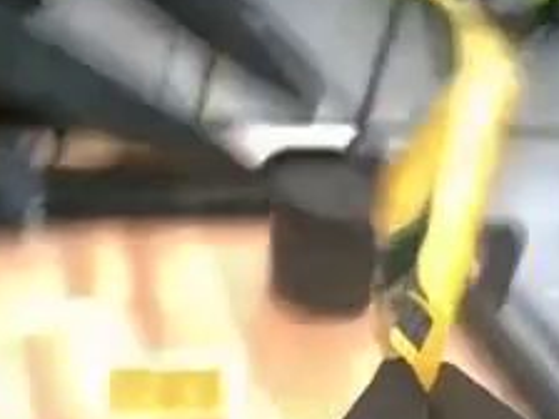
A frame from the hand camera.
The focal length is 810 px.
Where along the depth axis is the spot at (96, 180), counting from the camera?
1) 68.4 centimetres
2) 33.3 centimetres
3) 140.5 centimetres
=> 1
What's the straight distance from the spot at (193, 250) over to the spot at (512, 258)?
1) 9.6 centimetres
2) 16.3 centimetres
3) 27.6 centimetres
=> 3
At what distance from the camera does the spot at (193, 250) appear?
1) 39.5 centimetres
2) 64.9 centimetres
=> 2
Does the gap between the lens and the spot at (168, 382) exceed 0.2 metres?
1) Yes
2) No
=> 1
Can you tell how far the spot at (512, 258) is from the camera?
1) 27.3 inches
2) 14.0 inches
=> 1
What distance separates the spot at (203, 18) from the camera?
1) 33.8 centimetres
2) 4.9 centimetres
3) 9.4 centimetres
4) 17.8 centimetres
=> 4
